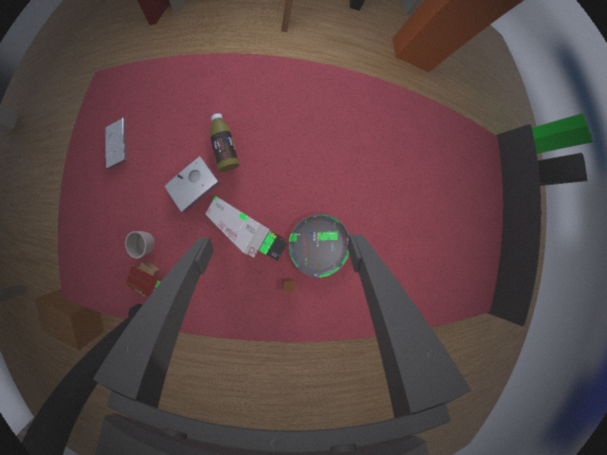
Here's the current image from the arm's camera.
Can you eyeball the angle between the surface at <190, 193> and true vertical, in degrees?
90

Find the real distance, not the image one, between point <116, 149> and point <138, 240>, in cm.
28.7

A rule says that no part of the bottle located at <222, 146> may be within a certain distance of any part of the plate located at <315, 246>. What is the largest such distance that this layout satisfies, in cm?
21.1

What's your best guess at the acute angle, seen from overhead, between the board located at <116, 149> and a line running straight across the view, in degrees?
75

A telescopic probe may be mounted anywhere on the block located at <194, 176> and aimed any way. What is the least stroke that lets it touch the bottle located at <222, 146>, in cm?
1.6

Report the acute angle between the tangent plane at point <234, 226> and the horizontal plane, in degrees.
57

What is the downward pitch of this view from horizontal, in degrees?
80

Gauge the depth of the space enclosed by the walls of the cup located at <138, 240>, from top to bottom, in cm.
5.9

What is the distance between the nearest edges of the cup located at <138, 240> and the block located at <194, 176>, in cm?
11.8

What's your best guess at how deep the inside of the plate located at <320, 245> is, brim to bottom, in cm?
1.6

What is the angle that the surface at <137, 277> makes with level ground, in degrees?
19

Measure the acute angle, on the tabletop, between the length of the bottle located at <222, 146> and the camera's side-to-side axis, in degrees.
72

